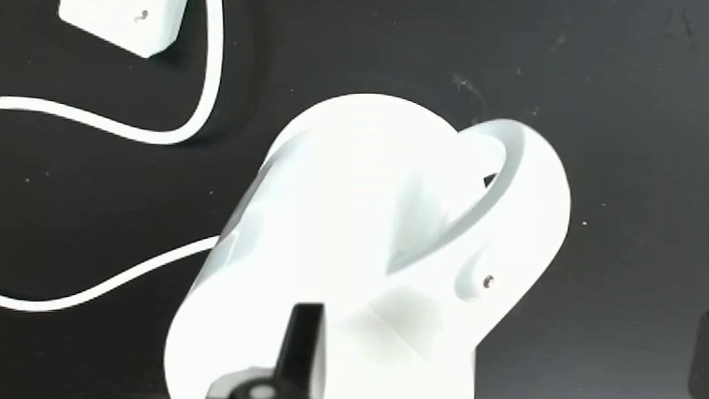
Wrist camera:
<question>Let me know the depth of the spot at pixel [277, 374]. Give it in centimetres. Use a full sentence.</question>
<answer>From the viewpoint of this photo, the spot at pixel [277, 374] is 12.2 cm away.</answer>
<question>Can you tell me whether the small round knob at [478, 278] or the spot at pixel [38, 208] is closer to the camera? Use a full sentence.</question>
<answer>Between the small round knob at [478, 278] and the spot at pixel [38, 208], the one more in the foreground is the small round knob at [478, 278].</answer>
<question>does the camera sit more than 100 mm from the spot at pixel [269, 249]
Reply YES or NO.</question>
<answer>YES</answer>
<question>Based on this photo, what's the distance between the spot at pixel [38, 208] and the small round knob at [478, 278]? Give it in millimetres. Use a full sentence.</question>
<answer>The straight-line distance between the spot at pixel [38, 208] and the small round knob at [478, 278] is 329 mm.</answer>
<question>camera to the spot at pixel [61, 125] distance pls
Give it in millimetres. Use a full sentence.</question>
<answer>The depth of the spot at pixel [61, 125] is 434 mm.</answer>
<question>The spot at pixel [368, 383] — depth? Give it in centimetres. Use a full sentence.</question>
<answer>In camera coordinates, the spot at pixel [368, 383] has a depth of 24.0 cm.</answer>
